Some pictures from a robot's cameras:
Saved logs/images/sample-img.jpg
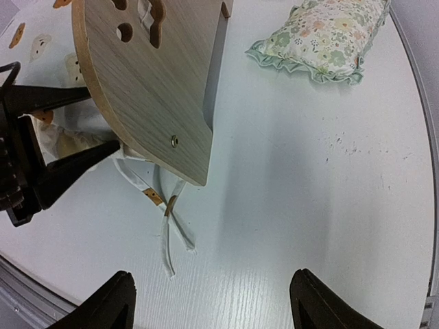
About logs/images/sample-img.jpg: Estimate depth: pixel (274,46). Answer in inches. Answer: Maybe 11.6 inches.
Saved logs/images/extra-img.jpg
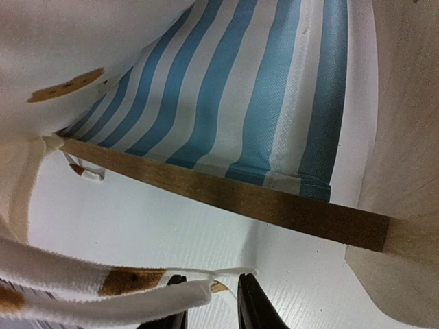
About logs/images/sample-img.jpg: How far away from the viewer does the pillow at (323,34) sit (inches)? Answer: I'd say 10.0 inches.
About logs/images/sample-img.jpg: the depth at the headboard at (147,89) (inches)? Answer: Approximately 6.8 inches.
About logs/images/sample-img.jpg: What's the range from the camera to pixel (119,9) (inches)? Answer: Around 5.2 inches.
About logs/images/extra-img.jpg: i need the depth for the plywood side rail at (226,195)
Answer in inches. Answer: The plywood side rail at (226,195) sits about 3.6 inches away.
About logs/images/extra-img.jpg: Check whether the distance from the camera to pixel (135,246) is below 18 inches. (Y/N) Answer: Y
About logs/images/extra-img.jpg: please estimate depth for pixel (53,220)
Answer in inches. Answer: Depth: 12.0 inches.
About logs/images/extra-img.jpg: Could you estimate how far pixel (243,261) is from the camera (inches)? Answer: Somewhere near 7.6 inches.
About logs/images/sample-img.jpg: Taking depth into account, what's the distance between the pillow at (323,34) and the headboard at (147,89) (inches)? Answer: I get 9.4 inches.
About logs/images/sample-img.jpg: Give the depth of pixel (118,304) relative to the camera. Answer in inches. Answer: I'd say 3.1 inches.
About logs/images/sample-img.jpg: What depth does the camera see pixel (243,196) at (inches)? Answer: Looks like 11.3 inches.
